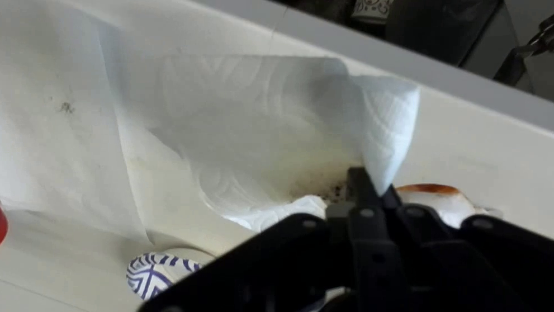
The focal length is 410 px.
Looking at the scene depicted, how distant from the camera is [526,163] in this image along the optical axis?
0.275 meters

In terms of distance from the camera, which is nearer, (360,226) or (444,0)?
(360,226)

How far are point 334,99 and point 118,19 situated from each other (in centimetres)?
19.4

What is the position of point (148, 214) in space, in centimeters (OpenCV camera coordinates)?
(-13.7, 6.2, 44.2)

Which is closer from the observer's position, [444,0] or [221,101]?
[221,101]

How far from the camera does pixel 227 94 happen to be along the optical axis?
6.96 inches

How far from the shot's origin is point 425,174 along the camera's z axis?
305 mm

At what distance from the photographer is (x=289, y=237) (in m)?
0.115

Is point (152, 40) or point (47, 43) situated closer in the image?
point (152, 40)

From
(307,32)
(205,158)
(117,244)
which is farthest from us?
(117,244)

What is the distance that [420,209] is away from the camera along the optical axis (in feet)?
0.425

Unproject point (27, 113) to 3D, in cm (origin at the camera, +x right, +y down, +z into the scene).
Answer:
(-22.5, -3.9, 37.9)

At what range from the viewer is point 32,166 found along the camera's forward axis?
437 millimetres

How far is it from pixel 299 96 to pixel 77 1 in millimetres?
206

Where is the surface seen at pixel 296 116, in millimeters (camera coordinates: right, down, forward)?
(8, -17, 174)

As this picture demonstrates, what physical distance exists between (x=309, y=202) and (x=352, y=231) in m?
0.083

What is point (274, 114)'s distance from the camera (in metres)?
0.176

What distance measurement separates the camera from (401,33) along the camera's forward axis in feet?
1.975

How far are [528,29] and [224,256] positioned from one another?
1.436ft

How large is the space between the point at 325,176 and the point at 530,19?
36.9cm

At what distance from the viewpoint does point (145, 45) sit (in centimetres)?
29.6

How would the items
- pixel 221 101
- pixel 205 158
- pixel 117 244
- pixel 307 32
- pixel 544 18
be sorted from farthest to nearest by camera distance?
1. pixel 117 244
2. pixel 544 18
3. pixel 307 32
4. pixel 205 158
5. pixel 221 101

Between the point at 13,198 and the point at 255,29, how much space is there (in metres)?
0.382
